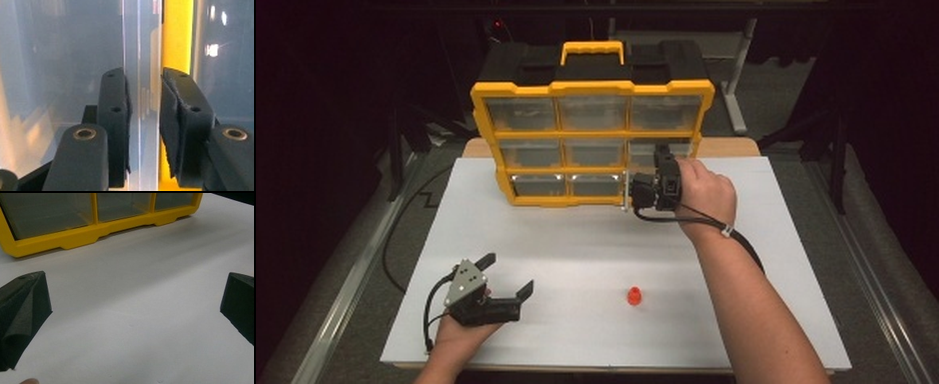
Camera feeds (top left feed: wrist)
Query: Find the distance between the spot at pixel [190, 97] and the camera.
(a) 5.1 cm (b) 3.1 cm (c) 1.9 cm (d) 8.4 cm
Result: d
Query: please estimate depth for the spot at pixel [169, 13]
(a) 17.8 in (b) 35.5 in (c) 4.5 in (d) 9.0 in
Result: c
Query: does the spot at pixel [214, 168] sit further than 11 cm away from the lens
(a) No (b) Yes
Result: a
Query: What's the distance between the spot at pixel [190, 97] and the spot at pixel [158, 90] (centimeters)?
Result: 1.7 cm
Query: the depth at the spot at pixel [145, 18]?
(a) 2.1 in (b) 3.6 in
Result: b
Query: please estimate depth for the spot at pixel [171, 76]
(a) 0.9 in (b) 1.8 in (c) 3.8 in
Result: c
